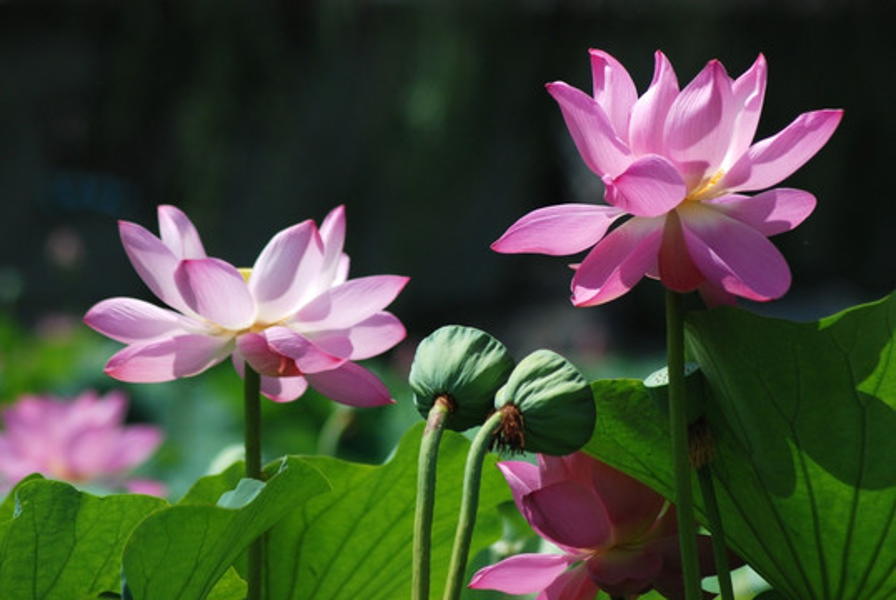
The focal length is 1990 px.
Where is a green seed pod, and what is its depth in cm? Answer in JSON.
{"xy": [545, 407], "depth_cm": 118.7}
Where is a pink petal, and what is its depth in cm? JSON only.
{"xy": [558, 229], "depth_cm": 121.3}
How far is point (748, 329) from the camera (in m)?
1.25
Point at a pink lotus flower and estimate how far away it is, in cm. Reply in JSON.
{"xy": [676, 184], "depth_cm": 117.1}
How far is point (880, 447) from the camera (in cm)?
124.7
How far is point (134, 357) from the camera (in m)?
1.32
